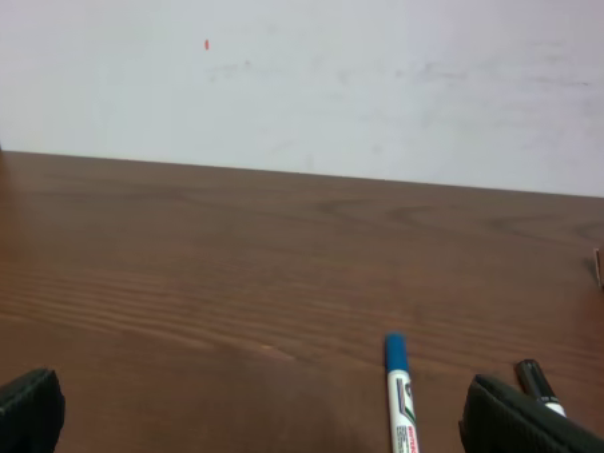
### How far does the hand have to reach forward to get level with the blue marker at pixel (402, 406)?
About 12.7 cm along the axis.

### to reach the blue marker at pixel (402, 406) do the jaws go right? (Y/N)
Y

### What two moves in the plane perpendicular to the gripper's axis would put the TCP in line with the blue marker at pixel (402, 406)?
Shift 9.0 cm to the right and 13.9 cm down.

